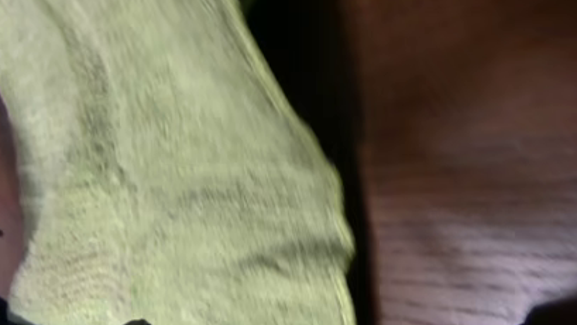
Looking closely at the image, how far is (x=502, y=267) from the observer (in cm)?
8.7

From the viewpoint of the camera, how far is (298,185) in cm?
12.2

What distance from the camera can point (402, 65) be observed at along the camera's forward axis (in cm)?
9.6

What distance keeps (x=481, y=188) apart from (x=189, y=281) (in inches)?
4.60

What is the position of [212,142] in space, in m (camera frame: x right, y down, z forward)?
(-0.023, -0.006, 0.146)

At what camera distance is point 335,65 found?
4.32 inches

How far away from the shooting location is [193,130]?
6.00 inches

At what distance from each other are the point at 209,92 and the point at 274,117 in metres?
0.029

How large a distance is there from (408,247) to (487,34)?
50mm

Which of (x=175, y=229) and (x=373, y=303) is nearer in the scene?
(x=373, y=303)

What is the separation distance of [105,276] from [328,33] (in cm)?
17.4

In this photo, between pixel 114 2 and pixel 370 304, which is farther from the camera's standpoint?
pixel 114 2

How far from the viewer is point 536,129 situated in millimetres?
77

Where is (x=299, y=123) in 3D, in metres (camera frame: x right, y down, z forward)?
(0.003, -0.010, 0.119)

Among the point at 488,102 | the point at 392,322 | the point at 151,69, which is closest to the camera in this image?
the point at 488,102

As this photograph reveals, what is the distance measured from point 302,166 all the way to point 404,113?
0.033m

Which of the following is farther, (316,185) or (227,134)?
(227,134)

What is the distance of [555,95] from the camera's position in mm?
74

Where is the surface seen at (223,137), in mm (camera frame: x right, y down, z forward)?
(-19, -7, 141)

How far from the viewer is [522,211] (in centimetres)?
8.2

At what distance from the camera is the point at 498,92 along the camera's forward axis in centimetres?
8.1

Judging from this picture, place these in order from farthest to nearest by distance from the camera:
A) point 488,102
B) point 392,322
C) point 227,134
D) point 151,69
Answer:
point 151,69
point 227,134
point 392,322
point 488,102

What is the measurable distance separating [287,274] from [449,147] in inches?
2.48
